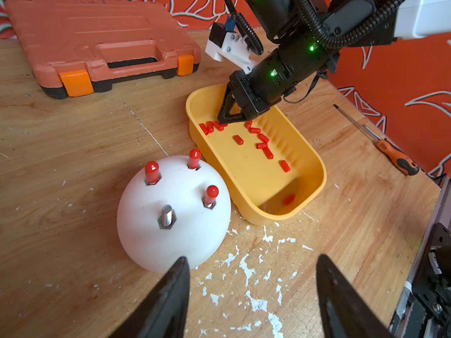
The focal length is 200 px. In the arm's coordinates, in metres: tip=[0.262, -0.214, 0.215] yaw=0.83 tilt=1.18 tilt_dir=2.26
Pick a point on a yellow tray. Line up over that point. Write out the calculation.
Yellow tray: pixel (258, 182)
Spot straight below the gripper: (198, 303)
Offset right in the image ≈ 0.079 m
Offset up in the image ≈ 0.164 m
Image right, in the arm's axes = (cos(yaw), sin(yaw)) = (cos(0.83), sin(0.83)) = (0.675, 0.738)
Image up, in the arm's axes = (-sin(yaw), cos(yaw)) = (-0.738, 0.675)
Move = offset right × image right + offset up × image up = 0.079 × (0.675, 0.738) + 0.164 × (-0.738, 0.675) = (-0.068, 0.169) m
New position = tip + move = (0.262, -0.214) + (-0.068, 0.169) = (0.194, -0.045) m
Length of the move = √((-0.068)² + 0.169²) = 0.182 m
Lined up before the move (within 0.02 m)? 0.182 ≥ 0.02, so no
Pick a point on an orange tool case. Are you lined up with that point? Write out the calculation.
Orange tool case: pixel (93, 43)
Spot straight below the gripper: (198, 303)
Offset right in the image ≈ -0.231 m
Offset up in the image ≈ 0.318 m
Image right, in the arm's axes = (cos(yaw), sin(yaw)) = (cos(0.83), sin(0.83)) = (0.675, 0.738)
Image up, in the arm's axes = (-sin(yaw), cos(yaw)) = (-0.738, 0.675)
Move = offset right × image right + offset up × image up = -0.231 × (0.675, 0.738) + 0.318 × (-0.738, 0.675) = (-0.391, 0.044) m
New position = tip + move = (0.262, -0.214) + (-0.391, 0.044) = (-0.129, -0.170) m
Length of the move = √((-0.391)² + 0.044²) = 0.393 m
Lined up (within 0.02 m)? 0.393 ≥ 0.02, so no
